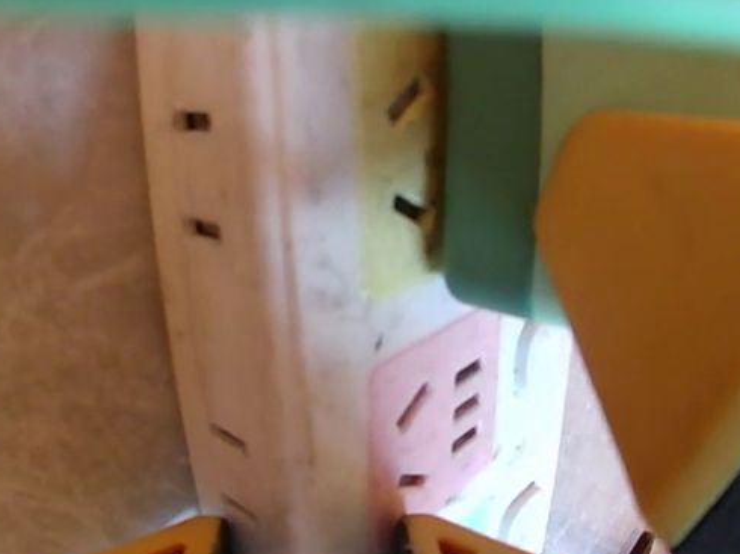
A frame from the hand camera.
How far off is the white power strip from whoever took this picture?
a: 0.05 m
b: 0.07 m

b

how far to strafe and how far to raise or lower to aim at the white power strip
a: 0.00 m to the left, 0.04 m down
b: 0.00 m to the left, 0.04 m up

b

